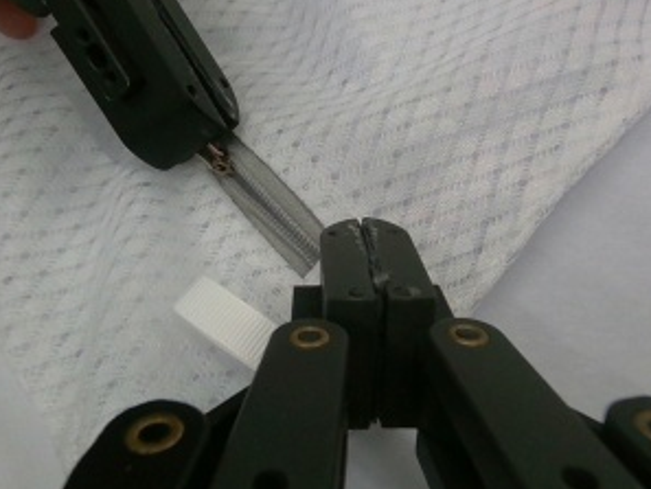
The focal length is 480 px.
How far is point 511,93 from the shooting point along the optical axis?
13.2 centimetres

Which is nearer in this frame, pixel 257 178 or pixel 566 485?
pixel 566 485

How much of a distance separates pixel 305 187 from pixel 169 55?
0.150ft

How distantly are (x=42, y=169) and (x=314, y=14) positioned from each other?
0.318ft

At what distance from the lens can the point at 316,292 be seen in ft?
0.29

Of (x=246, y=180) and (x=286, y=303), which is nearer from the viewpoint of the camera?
(x=286, y=303)

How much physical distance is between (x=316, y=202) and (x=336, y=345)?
2.52 inches

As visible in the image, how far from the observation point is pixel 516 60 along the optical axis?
5.37 inches

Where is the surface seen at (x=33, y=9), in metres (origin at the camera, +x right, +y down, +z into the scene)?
(-0.066, -0.053, 0.109)

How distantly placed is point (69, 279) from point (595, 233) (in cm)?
13.4

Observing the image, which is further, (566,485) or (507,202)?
(507,202)

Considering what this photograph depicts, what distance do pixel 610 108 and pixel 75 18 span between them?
0.441ft

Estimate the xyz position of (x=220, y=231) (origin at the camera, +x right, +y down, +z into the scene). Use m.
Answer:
(-0.028, -0.003, 0.128)

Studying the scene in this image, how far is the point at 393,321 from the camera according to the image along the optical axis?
7.4 centimetres

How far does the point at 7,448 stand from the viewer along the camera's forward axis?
0.11 metres

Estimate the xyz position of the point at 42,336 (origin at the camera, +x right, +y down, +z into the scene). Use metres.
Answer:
(-0.071, 0.023, 0.120)

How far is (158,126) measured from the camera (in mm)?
116

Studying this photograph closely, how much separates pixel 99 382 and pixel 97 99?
0.07 m

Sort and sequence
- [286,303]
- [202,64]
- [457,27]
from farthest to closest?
[457,27]
[202,64]
[286,303]

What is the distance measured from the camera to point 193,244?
127 mm

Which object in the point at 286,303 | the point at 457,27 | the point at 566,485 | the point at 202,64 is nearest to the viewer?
the point at 566,485

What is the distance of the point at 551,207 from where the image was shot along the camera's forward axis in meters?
0.12

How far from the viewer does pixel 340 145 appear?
133 mm
